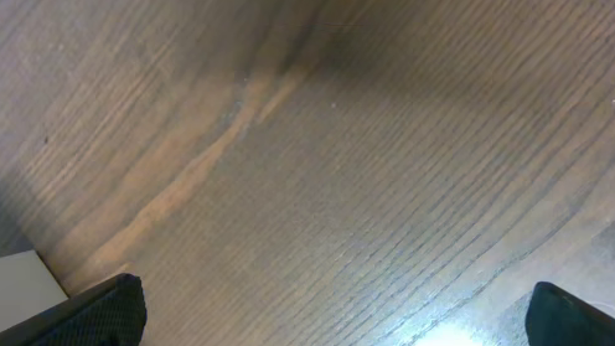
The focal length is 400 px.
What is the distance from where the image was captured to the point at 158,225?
11.12 inches

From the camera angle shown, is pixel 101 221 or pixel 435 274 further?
pixel 101 221

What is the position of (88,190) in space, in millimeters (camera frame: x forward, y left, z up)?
(298, 157, -12)

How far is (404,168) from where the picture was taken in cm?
23.4

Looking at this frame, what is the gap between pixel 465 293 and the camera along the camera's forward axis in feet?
0.74

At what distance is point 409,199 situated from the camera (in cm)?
23.3

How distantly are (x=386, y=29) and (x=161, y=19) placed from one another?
0.15 metres

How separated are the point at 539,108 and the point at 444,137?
0.173 ft

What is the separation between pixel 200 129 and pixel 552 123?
8.39 inches

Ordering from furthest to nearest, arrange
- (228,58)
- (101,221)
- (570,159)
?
(101,221), (228,58), (570,159)

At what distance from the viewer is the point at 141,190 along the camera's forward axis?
286 millimetres

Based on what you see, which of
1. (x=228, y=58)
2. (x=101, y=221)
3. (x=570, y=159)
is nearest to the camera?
(x=570, y=159)

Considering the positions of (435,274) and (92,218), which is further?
(92,218)

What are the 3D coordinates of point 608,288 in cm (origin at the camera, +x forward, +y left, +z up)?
(20.5, -16.1, -6.2)

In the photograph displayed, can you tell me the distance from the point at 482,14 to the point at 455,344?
0.19 metres

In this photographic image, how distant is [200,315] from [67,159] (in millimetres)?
151

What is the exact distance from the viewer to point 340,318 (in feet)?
0.81

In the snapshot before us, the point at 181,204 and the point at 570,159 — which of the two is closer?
the point at 570,159

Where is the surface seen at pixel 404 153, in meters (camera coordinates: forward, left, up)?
(0.233, -0.057, 0.012)

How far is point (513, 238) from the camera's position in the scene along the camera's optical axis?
218 mm

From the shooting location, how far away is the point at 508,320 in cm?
22.0

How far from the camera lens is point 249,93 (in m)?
0.26

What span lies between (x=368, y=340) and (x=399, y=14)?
196 millimetres
